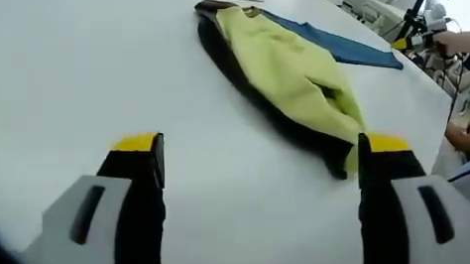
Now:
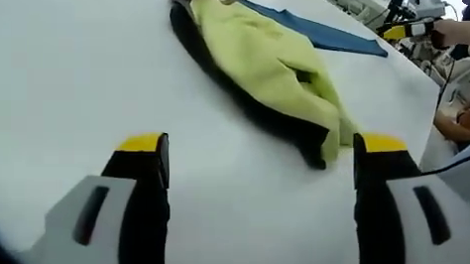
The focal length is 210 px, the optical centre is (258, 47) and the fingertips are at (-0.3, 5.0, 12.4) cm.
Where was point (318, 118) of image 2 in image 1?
[344, 134]
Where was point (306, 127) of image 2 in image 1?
[333, 142]
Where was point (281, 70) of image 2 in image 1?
[309, 88]
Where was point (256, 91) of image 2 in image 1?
[287, 108]
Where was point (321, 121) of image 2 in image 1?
[347, 137]
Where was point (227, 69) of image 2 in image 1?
[259, 86]
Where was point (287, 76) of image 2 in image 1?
[314, 94]
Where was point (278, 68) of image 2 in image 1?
[306, 86]
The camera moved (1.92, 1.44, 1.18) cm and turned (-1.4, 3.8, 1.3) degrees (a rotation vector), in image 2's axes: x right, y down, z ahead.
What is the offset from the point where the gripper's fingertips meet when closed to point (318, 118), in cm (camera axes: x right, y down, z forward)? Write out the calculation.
In image 1: (344, 134)
Lens distortion: too large to triangulate
Depth ~ 17.3 cm
Right of the camera ~ 5.3 cm
Down from the camera ~ 6.3 cm
From the fingertips = (right, down, depth) - fingertips = (5.3, 6.3, 17.3) - (-0.3, 5.0, 12.4) = (5.6, 1.3, 4.9) cm
Between the fingers? no
